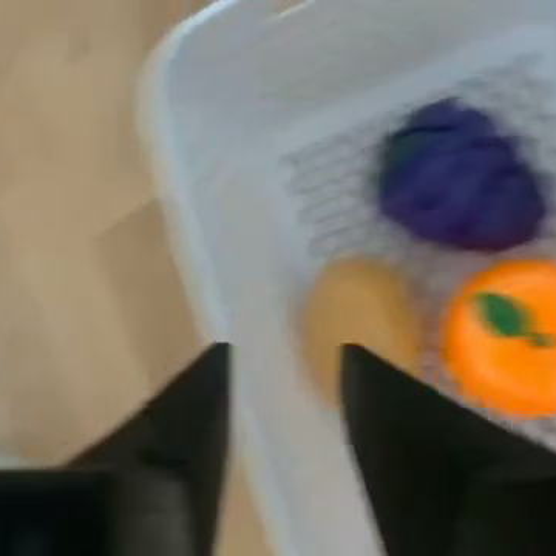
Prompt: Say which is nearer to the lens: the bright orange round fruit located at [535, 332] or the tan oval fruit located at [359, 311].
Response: The bright orange round fruit

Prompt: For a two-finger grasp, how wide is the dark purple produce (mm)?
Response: 60 mm

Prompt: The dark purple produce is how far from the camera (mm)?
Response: 163 mm

